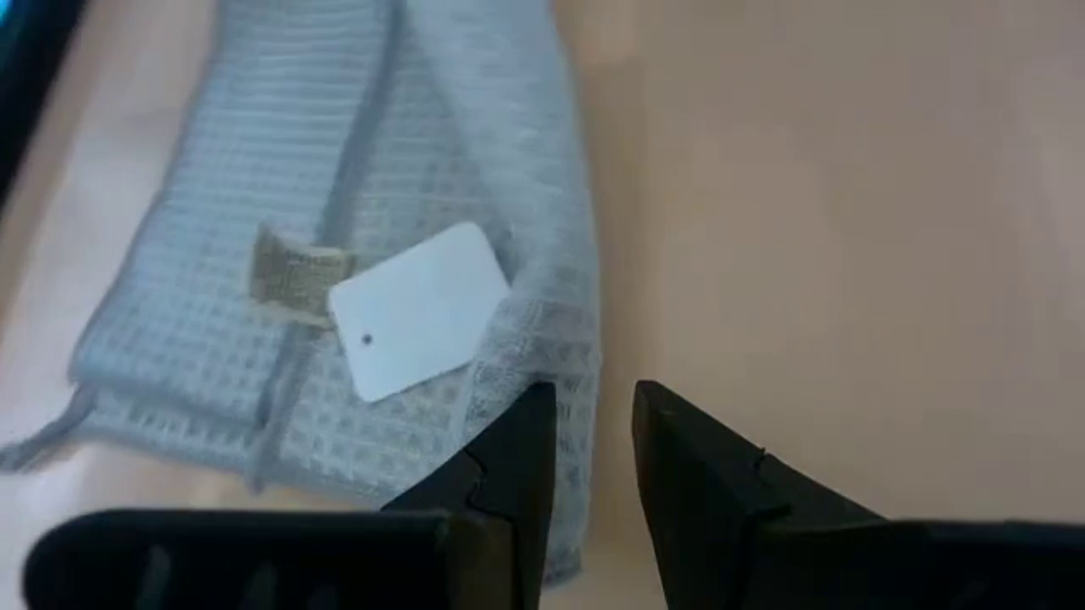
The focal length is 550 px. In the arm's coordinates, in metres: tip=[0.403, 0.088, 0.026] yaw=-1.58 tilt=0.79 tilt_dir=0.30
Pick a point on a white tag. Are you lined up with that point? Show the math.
White tag: pixel (412, 307)
Going straight down, the gripper lands at: (622, 430)
Gap right in the picture ≈ -0.056 m
Gap up in the picture ≈ 0.036 m
Picture right, in the arm's axes = (cos(yaw), sin(yaw)) = (cos(-1.58), sin(-1.58)) = (-0.009, -1.000)
Picture up, in the arm's axes = (-sin(yaw), cos(yaw)) = (1.000, -0.009)
Move = gap right × picture right + gap up × picture up = -0.056 × (-0.009, -1.000) + 0.036 × (1.000, -0.009) = (0.037, 0.056) m
New position = tip + move = (0.403, 0.088) + (0.037, 0.056) = (0.440, 0.144) m
Length of the move = √(0.037² + 0.056²) = 0.067 m
Lined up (within 0.02 m)? 0.067 ≥ 0.02, so no
